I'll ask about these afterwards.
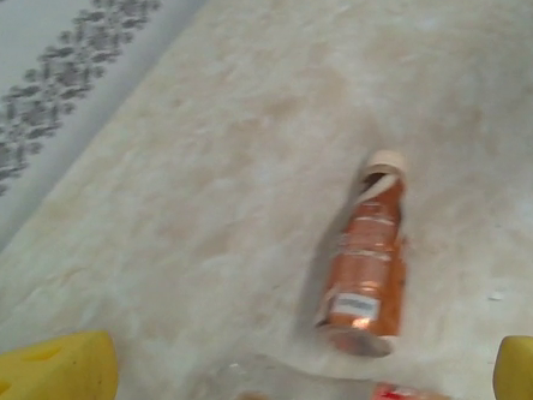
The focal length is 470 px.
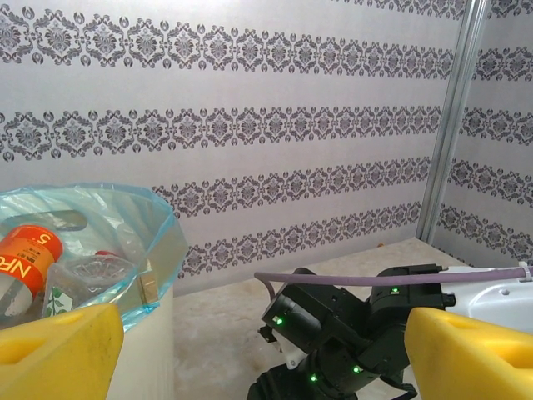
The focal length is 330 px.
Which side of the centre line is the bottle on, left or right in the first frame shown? right
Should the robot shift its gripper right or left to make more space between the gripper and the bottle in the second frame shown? right
